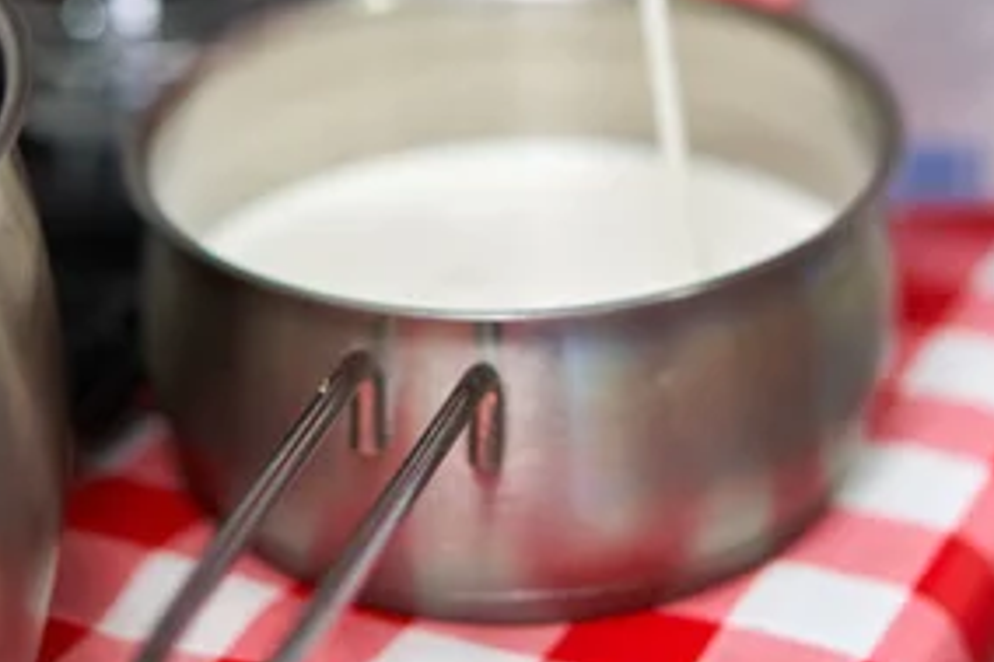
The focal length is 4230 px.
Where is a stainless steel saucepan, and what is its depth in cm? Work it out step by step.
Pixel: (505, 394)
Endpoints: (176, 429), (890, 162)
Size in the image = sqrt((890 - 176)**2 + (429 - 162)**2) = 762 px
True size ~ 14.8 cm
Distance = focal length * true size / size in the image = 4230 * 14.8 / 762 = 82.2 cm
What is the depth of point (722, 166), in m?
0.95
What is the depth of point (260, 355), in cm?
81.4
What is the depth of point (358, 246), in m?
0.92
